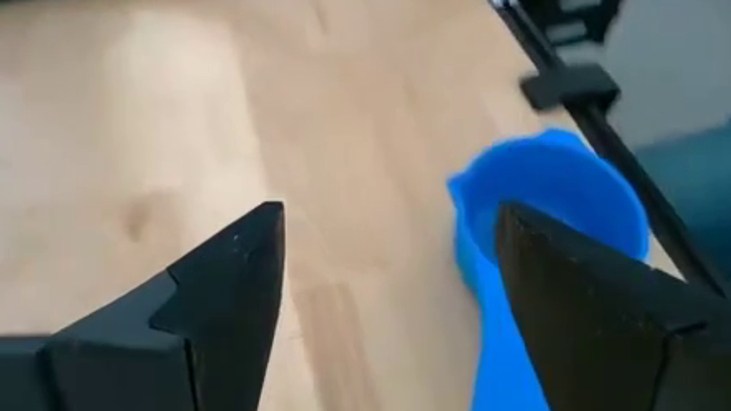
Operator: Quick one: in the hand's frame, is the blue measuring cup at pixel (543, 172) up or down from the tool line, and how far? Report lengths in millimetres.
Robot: 47 mm down
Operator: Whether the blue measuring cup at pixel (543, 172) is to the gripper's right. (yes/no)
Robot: Yes
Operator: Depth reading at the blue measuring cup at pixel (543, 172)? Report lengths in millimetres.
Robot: 253 mm
